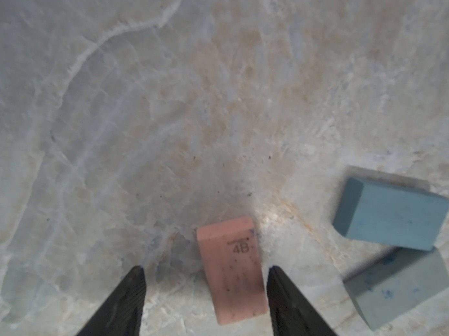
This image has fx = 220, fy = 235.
In the camera's view, should the gripper head left or right to get from the grey eraser seen at (391,287) to the pink eraser seen at (227,240)?
Answer:
left
In a mirror-image copy of this photo, is the blue eraser seen at (384,213) to the left or right of the pink eraser seen at (227,240)?
Answer:
left
If the centre marker had to be moved to sit on the blue eraser seen at (384,213), should the marker go right or left?
Answer:
right
Should someone push the grey eraser seen at (391,287) leftward, as the camera sees it, to bring it within the gripper's reach?
Answer:
yes
